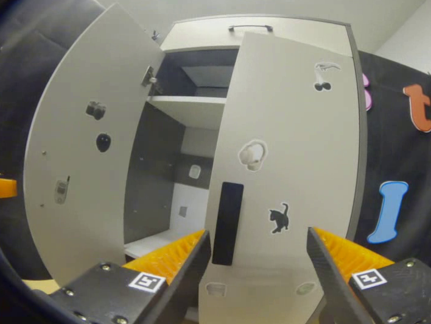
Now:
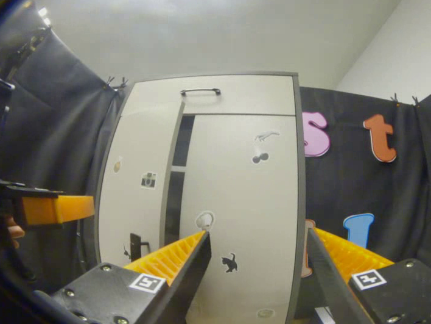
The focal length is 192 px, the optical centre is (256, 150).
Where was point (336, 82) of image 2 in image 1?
[375, 48]
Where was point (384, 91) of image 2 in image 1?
[422, 65]
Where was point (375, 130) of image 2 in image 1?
[414, 98]
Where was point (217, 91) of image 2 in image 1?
[269, 28]
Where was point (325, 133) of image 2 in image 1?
[367, 93]
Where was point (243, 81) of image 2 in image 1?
[294, 24]
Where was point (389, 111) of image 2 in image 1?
[427, 84]
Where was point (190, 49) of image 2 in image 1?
[226, 8]
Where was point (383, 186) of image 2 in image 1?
[418, 157]
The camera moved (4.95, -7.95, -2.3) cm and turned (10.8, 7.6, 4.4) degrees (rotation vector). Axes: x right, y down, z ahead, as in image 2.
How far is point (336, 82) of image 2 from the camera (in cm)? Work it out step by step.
In image 1: (375, 48)
Lens distortion: too large to triangulate
Depth ≈ 183.5 cm
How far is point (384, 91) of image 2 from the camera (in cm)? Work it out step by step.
In image 1: (422, 65)
Lens distortion: too large to triangulate
Depth ≈ 111.2 cm
